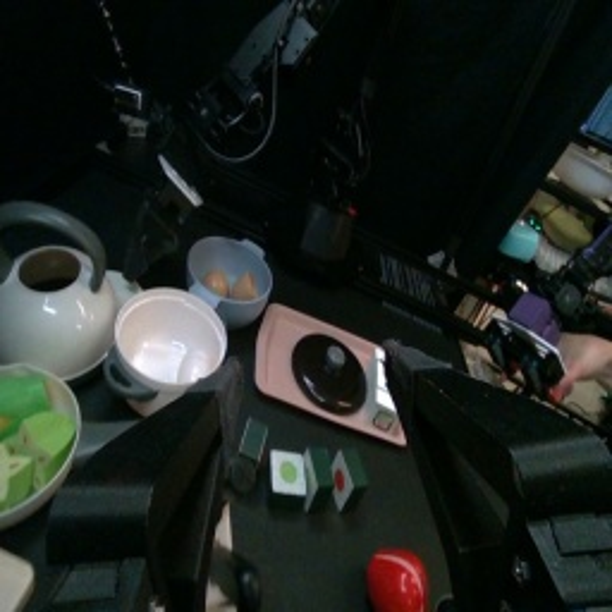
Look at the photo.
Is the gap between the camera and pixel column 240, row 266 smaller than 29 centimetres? no
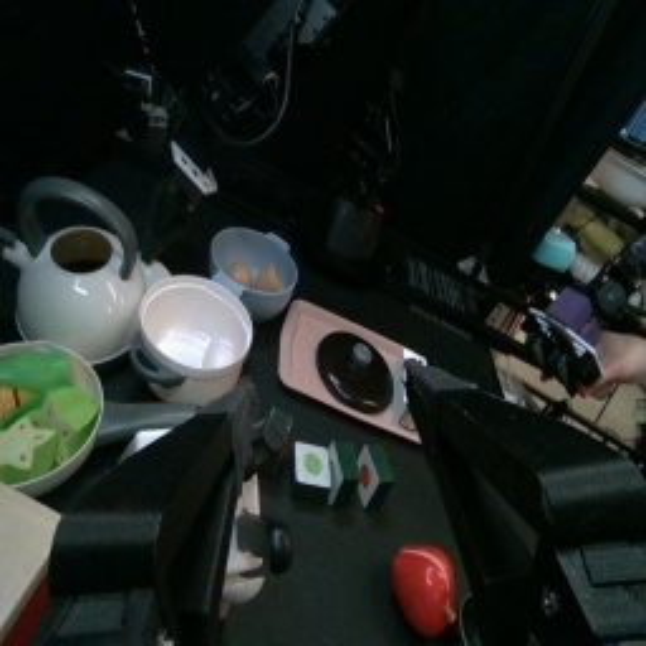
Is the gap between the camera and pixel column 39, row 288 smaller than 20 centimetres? no
